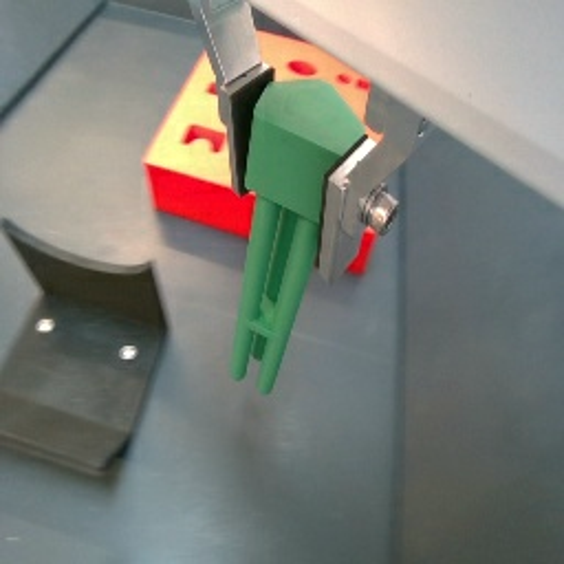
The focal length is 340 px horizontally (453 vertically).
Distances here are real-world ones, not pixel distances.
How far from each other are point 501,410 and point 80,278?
320 mm

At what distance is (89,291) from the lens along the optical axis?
28.6 centimetres

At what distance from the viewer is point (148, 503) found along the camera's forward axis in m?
0.247

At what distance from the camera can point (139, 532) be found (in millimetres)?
238

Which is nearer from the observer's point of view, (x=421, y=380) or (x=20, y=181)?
(x=421, y=380)

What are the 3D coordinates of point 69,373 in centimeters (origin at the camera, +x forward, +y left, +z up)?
(27.7, 16.8, -5.6)

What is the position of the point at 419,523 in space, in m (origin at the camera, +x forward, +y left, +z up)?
(0.236, -0.100, -0.125)

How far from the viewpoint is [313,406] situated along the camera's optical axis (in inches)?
11.33

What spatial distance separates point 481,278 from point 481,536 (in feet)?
0.483

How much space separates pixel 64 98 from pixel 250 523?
0.449 metres

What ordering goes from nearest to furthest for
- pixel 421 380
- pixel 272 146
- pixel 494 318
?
pixel 272 146, pixel 494 318, pixel 421 380

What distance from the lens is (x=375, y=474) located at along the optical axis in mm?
267

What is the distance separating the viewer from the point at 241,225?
0.352 m

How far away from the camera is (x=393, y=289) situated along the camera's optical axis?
13.68 inches

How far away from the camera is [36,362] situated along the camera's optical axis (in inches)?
10.99

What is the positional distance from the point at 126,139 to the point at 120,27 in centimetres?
21.2

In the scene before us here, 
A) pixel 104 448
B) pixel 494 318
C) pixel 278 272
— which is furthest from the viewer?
pixel 494 318

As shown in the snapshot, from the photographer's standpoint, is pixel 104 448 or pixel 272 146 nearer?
pixel 272 146

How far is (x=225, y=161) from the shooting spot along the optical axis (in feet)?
1.107

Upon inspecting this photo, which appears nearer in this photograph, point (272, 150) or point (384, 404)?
point (272, 150)

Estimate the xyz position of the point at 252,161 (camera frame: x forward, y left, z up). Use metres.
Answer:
(0.147, 0.010, 0.038)

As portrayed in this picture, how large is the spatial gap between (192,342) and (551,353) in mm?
267
